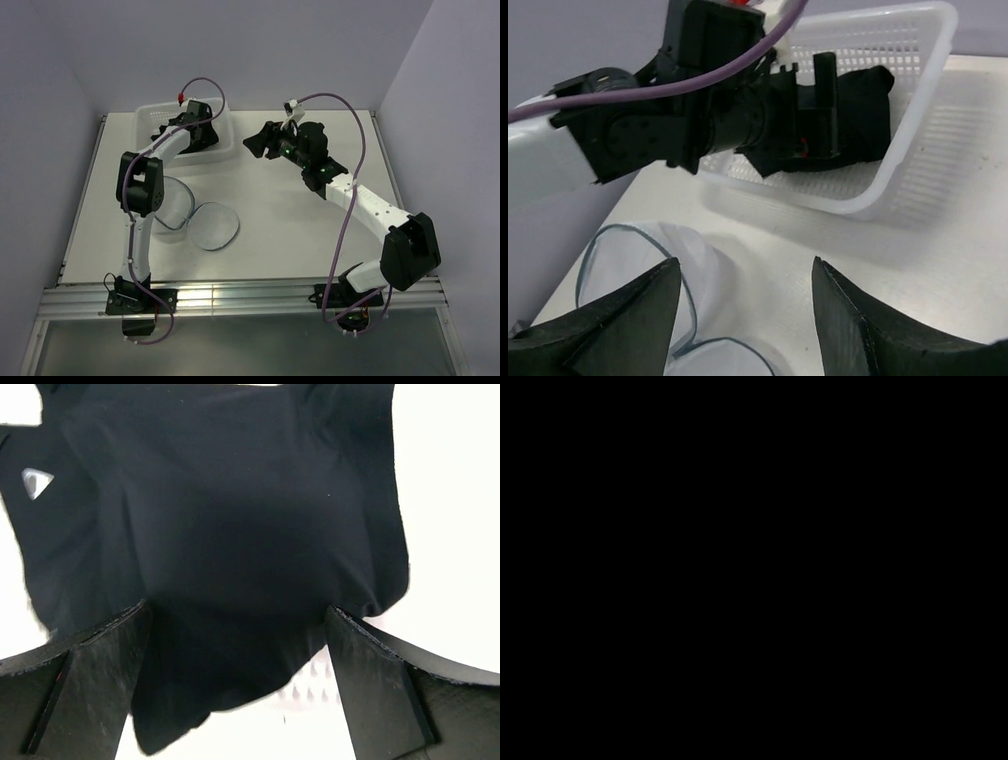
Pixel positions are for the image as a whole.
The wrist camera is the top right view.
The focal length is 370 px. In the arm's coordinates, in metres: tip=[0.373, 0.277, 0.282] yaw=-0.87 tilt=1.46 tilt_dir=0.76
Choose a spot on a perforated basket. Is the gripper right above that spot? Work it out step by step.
Perforated basket: pixel (917, 122)
Where the gripper would land: (897, 374)
Gap right in the image ≈ 0.082 m
Gap up in the image ≈ 0.199 m
Image right, in the arm's axes = (cos(yaw), sin(yaw)) = (cos(-0.87), sin(-0.87)) = (0.645, -0.764)
Image up, in the arm's axes = (-sin(yaw), cos(yaw)) = (0.764, 0.645)
Move = gap right · image right + gap up · image up = 0.082 · (0.645, -0.764) + 0.199 · (0.764, 0.645) = (0.205, 0.066) m
New position = tip + move = (0.373, 0.277) + (0.205, 0.066) = (0.578, 0.343) m
Length of the move = √(0.205² + 0.066²) = 0.215 m
Lined up (within 0.02 m)? 0.215 ≥ 0.02, so no
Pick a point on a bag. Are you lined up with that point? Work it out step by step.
Bag: pixel (629, 270)
Where the gripper would land: (897, 374)
Gap right in the image ≈ -0.285 m
Gap up in the image ≈ 0.134 m
Image right, in the arm's axes = (cos(yaw), sin(yaw)) = (cos(-0.87), sin(-0.87)) = (0.645, -0.764)
Image up, in the arm's axes = (-sin(yaw), cos(yaw)) = (0.764, 0.645)
Move = gap right · image right + gap up · image up = -0.285 · (0.645, -0.764) + 0.134 · (0.764, 0.645) = (-0.081, 0.304) m
New position = tip + move = (0.373, 0.277) + (-0.081, 0.304) = (0.292, 0.581) m
Length of the move = √((-0.081)² + 0.304²) = 0.315 m
Lined up (within 0.02 m)? 0.315 ≥ 0.02, so no
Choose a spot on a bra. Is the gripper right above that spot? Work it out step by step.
Bra: pixel (867, 98)
Where the gripper would land: (897, 374)
Gap right in the image ≈ 0.038 m (measured parallel to the ground, though from here the point appears left of the landing spot)
Gap up in the image ≈ 0.295 m
Image right, in the arm's axes = (cos(yaw), sin(yaw)) = (cos(-0.87), sin(-0.87)) = (0.645, -0.764)
Image up, in the arm's axes = (-sin(yaw), cos(yaw)) = (0.764, 0.645)
Move = gap right · image right + gap up · image up = 0.038 · (0.645, -0.764) + 0.295 · (0.764, 0.645) = (0.250, 0.161) m
New position = tip + move = (0.373, 0.277) + (0.250, 0.161) = (0.623, 0.438) m
Length of the move = √(0.250² + 0.161²) = 0.297 m
Lined up (within 0.02 m)? 0.297 ≥ 0.02, so no
